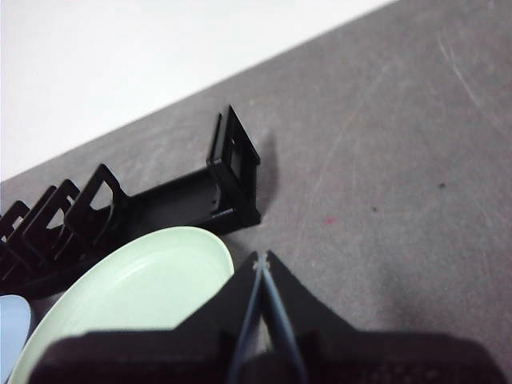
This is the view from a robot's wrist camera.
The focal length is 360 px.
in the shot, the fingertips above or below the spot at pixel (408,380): above
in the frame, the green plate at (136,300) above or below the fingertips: below
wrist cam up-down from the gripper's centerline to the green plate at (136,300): down 143 mm
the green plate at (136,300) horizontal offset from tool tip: left 116 mm
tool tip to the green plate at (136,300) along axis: 161 mm
